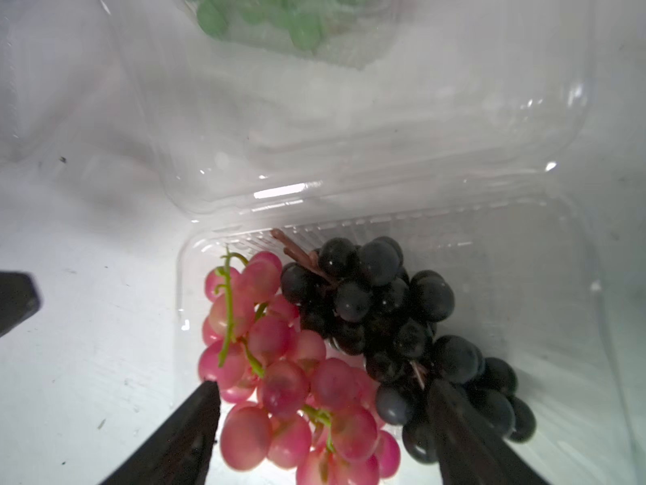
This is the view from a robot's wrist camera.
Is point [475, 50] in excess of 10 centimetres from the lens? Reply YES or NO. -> YES
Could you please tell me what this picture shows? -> A gripper's dark fingers reach toward a clear plastic container holding pink and black fruit, with some green fruit at the top of the view.
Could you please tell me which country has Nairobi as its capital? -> Kenya
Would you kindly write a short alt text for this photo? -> Bunches of pink and black grapes lie in a clear plastic container beneath a dark gripper.
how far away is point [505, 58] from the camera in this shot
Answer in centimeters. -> The camera is separated from point [505, 58] by 16.1 centimetres.
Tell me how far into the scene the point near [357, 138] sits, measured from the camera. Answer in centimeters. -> In camera coordinates, the point near [357, 138] has a depth of 17.3 centimetres.
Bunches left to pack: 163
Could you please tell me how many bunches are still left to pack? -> 163 bunches
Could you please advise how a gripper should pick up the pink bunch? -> Gently, with a light grip
